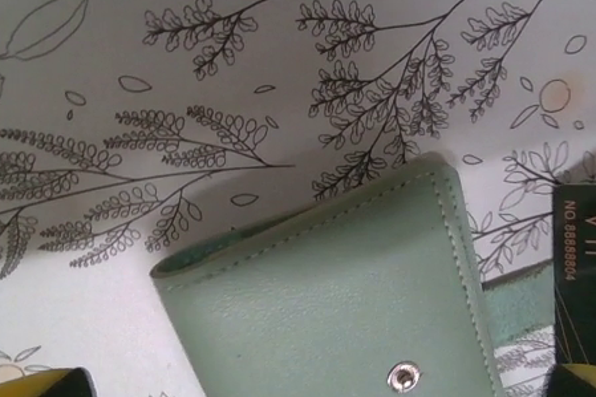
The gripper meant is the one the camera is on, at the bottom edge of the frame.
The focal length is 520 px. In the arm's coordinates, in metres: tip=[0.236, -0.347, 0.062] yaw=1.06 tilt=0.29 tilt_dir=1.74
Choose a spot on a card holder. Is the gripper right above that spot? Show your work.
Card holder: at (344, 335)
Where the gripper would land: (288, 314)
Offset right in the image ≈ 0.014 m
Offset up in the image ≈ -0.008 m
Image right, in the arm's axes = (cos(yaw), sin(yaw)) = (cos(1.06), sin(1.06)) = (0.489, 0.872)
Image up, in the arm's axes = (-sin(yaw), cos(yaw)) = (-0.872, 0.489)
Move = offset right × image right + offset up × image up = 0.014 × (0.489, 0.872) + (-0.008) × (-0.872, 0.489) = (0.014, 0.008) m
Goal = tip + move = (0.236, -0.347) + (0.014, 0.008) = (0.250, -0.339) m
Length of the move = √(0.014² + 0.008²) = 0.016 m
Lined up (within 0.02 m)? 0.016 < 0.02, so yes
